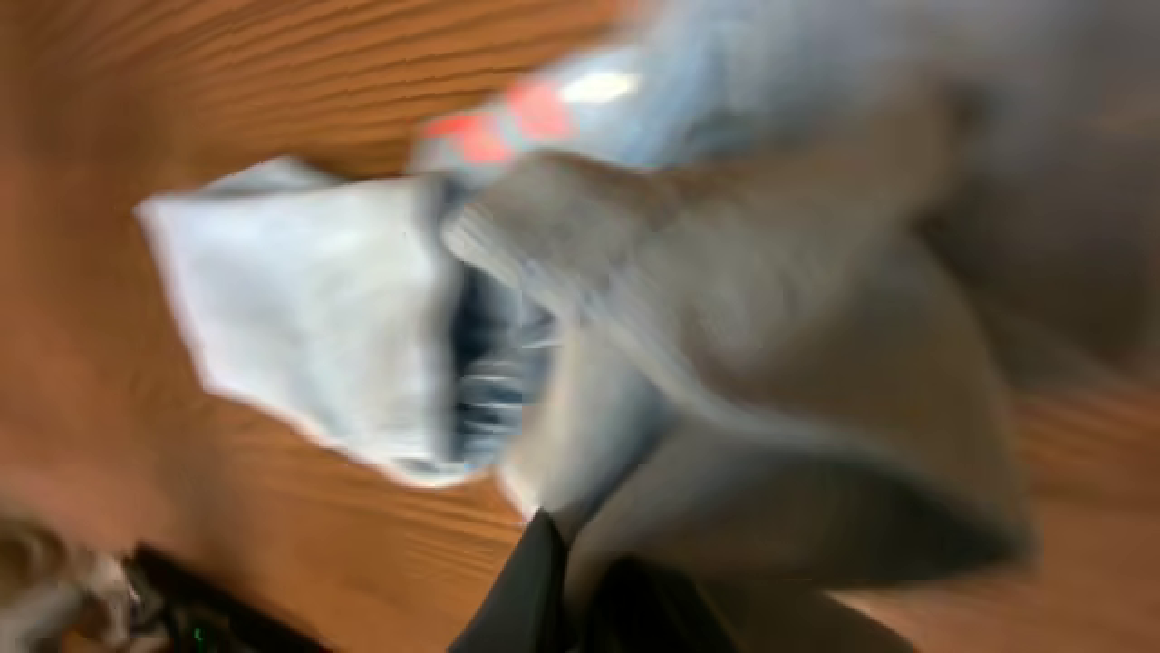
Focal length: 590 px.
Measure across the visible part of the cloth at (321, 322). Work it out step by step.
Actual size ≈ 15.9 cm
Edge pixels: (276, 160), (361, 462)
Apparent size = sqrt((361 - 276)^2 + (462 - 160)^2) = 314 px
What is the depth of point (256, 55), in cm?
28.0
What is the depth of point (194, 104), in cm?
31.3
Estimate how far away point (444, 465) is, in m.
0.285
